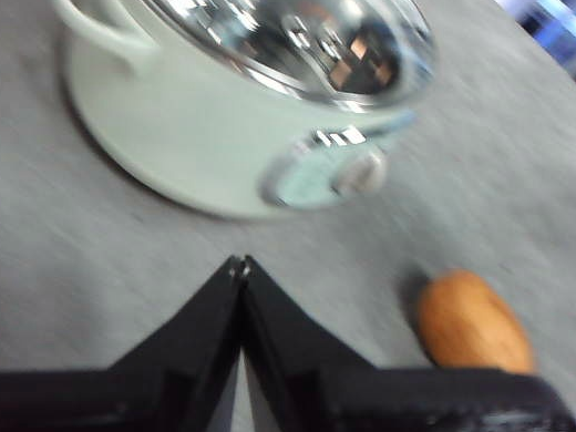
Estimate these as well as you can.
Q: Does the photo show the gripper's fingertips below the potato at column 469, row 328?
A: No.
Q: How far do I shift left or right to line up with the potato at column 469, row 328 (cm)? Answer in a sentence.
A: To be in line with the potato at column 469, row 328, the fingertips should slide 15.4 cm to the right.
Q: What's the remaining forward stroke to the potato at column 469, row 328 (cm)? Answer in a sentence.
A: To be level with the potato at column 469, row 328, the gripper must still advance 16.7 cm.
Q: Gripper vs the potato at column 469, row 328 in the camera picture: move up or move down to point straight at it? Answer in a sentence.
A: In the wrist camera frame, the gripper points at the potato at column 469, row 328 by going down.
